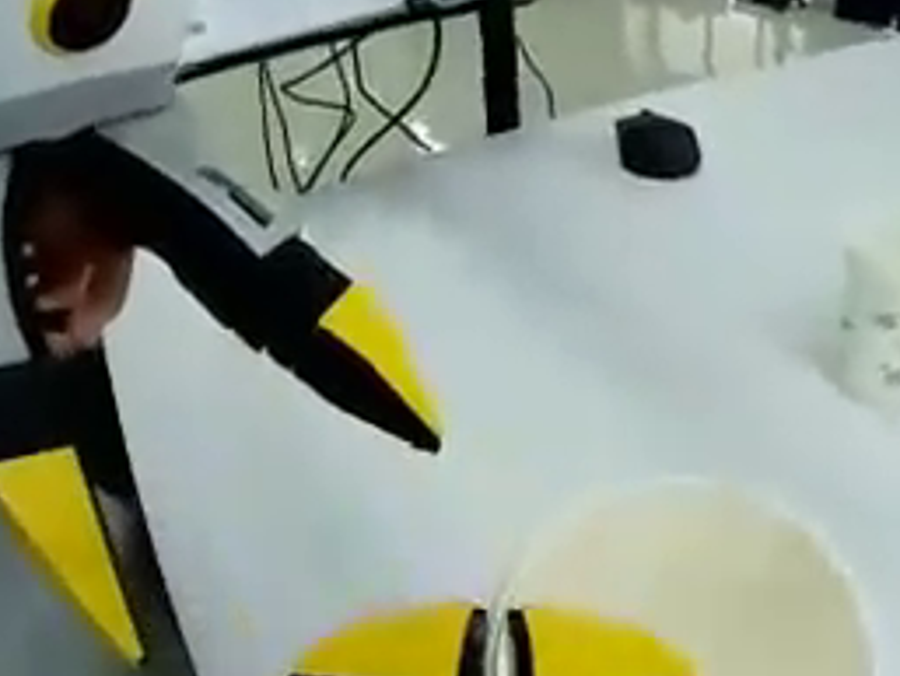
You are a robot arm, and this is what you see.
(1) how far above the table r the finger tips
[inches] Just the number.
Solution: 5.7
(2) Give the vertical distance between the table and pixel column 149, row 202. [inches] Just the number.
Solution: 6.8
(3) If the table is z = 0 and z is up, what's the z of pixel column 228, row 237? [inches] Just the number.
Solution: 6.5
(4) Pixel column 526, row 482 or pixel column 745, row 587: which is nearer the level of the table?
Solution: pixel column 526, row 482
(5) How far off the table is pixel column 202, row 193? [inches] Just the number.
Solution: 6.9
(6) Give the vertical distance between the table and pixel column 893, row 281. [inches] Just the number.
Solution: 3.0
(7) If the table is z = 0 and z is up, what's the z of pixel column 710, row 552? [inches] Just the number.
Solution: 5.8
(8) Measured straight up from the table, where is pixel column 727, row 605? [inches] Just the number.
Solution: 5.7
